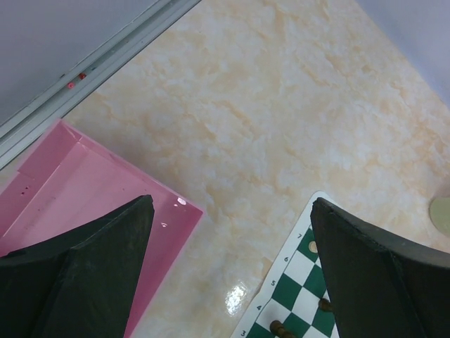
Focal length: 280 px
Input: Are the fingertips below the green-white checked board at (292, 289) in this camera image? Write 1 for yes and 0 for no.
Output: 0.
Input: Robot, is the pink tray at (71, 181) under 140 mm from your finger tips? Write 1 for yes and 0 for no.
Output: 0
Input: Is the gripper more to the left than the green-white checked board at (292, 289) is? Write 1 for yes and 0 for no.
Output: 1
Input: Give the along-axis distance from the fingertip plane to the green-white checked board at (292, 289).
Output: 3.7 cm forward.
